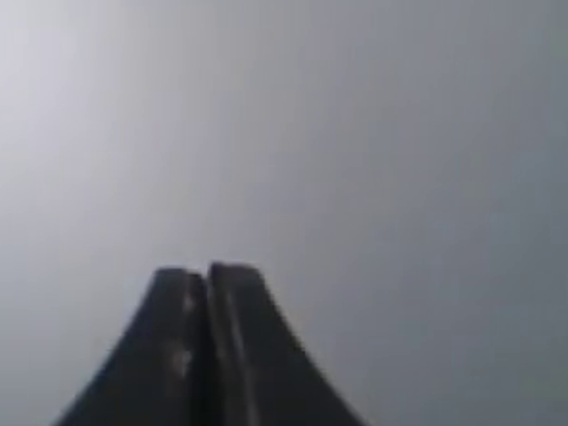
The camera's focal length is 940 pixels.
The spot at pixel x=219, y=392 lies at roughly 0.10 metres from the camera.
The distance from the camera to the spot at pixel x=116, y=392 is 0.09 metres.
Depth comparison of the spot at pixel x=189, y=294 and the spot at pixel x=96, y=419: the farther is the spot at pixel x=189, y=294.
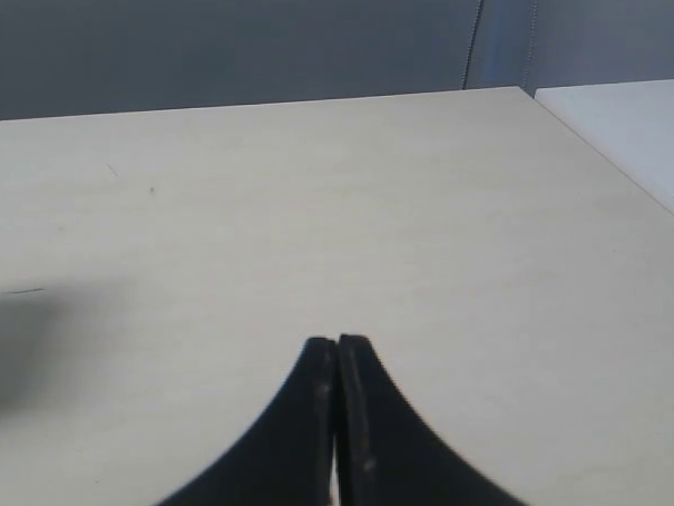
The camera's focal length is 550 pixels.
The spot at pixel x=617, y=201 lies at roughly 0.48 metres from the camera.
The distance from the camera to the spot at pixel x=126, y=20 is 0.69 metres.
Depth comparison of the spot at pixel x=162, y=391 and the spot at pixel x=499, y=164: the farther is the spot at pixel x=499, y=164.
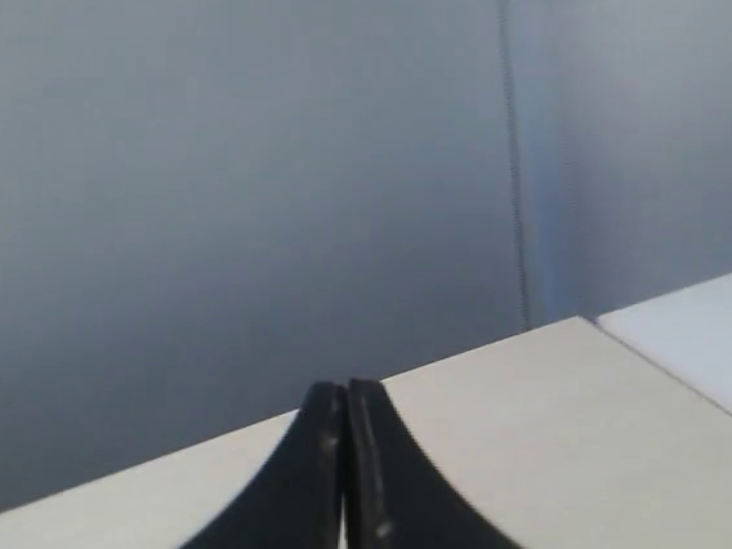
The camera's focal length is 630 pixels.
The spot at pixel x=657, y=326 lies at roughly 0.72 metres from the camera.
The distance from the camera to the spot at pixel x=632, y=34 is 0.84 metres.
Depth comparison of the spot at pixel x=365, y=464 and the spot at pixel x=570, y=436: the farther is the spot at pixel x=570, y=436.
